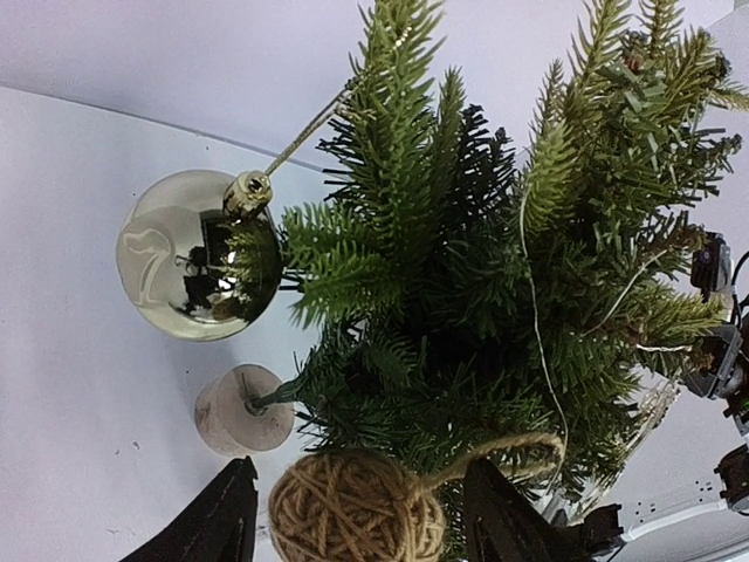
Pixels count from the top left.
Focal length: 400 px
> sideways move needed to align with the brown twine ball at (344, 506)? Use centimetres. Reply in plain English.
Measured sideways from the fingers, the position of the brown twine ball at (344, 506) is 0.5 centimeters left.
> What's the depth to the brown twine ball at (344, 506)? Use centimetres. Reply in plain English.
The picture puts the brown twine ball at (344, 506) at a depth of 9.7 centimeters.
